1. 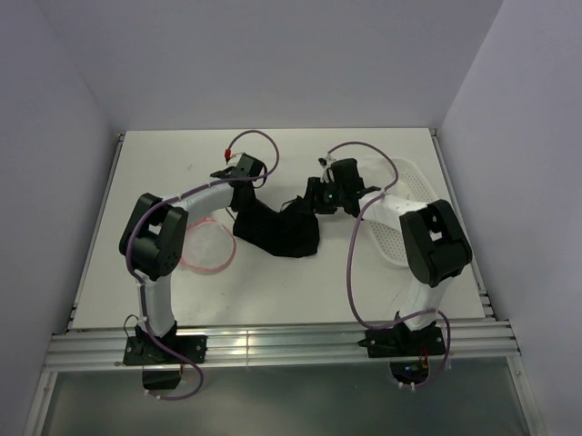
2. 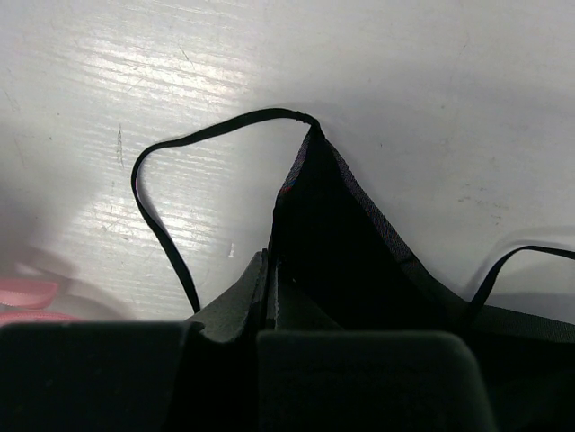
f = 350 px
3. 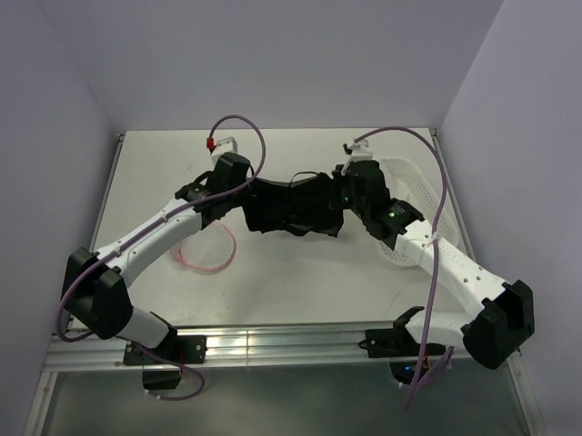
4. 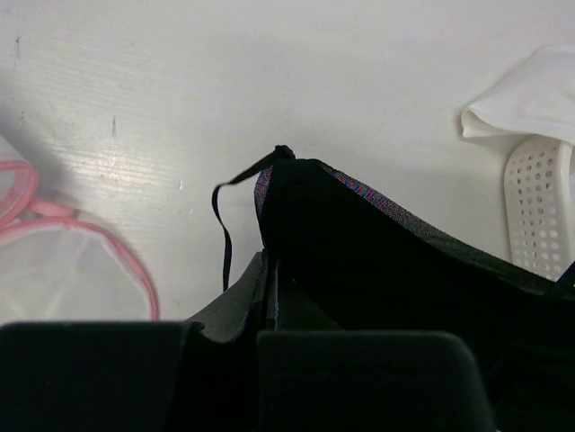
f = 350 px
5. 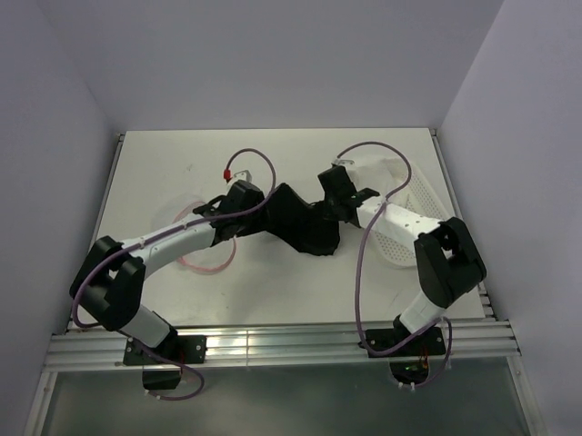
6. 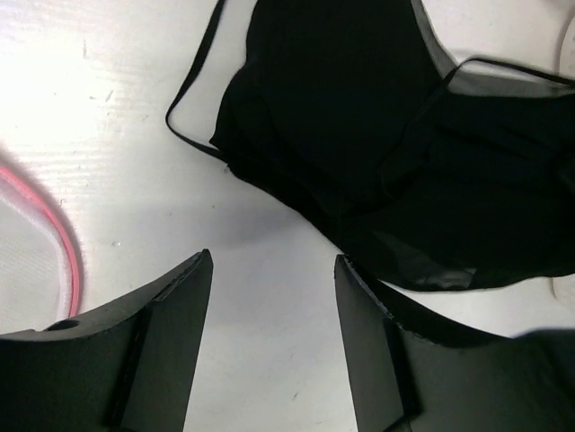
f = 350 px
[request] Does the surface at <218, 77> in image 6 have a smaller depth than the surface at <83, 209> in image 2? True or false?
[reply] False
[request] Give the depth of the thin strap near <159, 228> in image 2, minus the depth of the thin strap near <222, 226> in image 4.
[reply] -0.143 m
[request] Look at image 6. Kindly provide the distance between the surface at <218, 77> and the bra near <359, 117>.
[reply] 0.095 m
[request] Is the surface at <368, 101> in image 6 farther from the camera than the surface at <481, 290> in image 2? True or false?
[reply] True
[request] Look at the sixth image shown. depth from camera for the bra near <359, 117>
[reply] 0.234 m
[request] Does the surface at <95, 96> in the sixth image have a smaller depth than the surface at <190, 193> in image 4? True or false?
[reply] True
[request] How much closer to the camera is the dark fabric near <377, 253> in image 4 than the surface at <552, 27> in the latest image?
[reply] 0.109 m
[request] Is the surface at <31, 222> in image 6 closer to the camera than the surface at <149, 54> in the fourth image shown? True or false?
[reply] True
